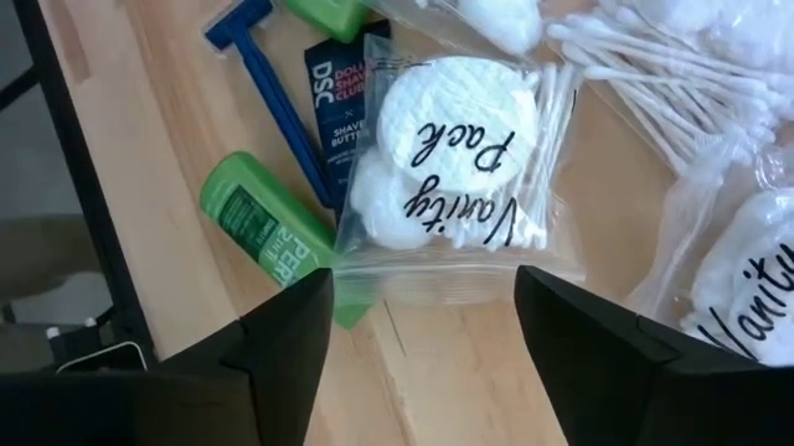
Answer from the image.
Prompt: If the packet marked Vanity Pack at 459,161 tows the black tube at 338,76 behind it, which way is the pair heading in the image, left or right?
Response: right

Prompt: If you swept your eyes up from the bottom edge of the picture, which of the packet marked Vanity Pack at 459,161 or the black tube at 338,76 would you come to first?
Response: the packet marked Vanity Pack

